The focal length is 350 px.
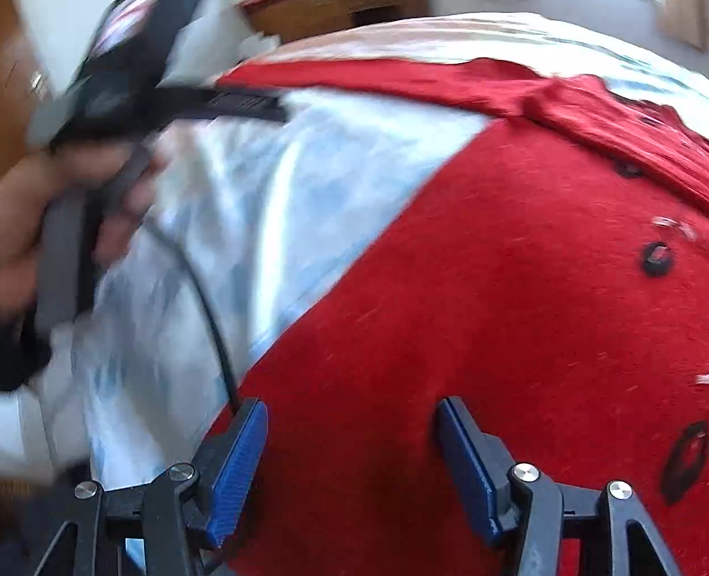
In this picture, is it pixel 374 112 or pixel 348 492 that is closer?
pixel 348 492

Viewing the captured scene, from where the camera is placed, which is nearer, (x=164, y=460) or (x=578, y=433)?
(x=578, y=433)

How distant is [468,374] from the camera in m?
0.107

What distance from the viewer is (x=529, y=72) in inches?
11.02

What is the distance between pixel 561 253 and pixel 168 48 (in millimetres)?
206

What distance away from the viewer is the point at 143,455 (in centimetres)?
13.3

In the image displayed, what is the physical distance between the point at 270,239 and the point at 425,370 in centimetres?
10.7

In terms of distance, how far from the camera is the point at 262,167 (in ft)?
0.730

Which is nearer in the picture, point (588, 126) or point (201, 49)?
point (588, 126)

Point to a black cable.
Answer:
[208, 310]

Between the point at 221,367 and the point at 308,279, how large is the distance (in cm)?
5.5

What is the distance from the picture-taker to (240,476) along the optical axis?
78 mm

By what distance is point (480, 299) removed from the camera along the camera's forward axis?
12.1 centimetres

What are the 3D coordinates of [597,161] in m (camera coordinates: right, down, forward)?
(0.143, -0.078, 0.158)

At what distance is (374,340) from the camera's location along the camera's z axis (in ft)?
0.405

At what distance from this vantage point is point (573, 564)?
0.215ft

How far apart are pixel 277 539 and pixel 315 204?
16.1cm

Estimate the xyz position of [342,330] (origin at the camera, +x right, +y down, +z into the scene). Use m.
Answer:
(-0.004, 0.016, 0.130)
